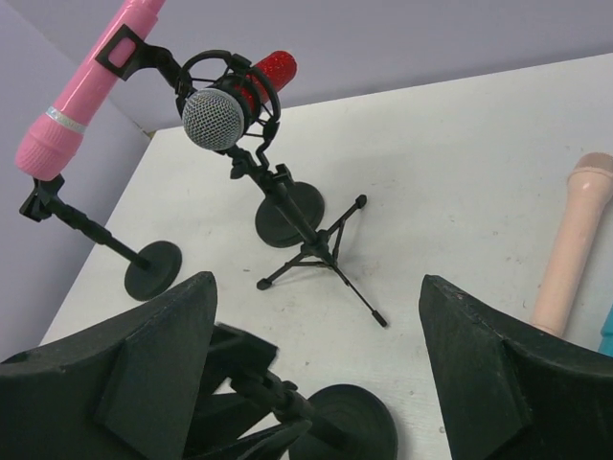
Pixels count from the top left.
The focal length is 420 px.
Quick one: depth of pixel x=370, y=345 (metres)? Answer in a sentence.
Along the camera's viewing axis, pixel x=370, y=345 is 0.485 metres out.

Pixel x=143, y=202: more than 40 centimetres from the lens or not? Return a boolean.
true

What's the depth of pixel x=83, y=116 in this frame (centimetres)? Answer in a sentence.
Along the camera's viewing axis, pixel x=83, y=116 is 42.0 centimetres out.

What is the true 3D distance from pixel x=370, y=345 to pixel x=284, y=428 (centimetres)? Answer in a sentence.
The distance from pixel x=370, y=345 to pixel x=284, y=428 is 21.1 centimetres.

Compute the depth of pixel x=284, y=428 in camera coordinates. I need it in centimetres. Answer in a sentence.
Pixel x=284, y=428 is at a depth of 29.4 centimetres.

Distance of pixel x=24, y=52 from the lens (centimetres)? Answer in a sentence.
The estimated depth of pixel x=24, y=52 from the camera is 78.7 centimetres.

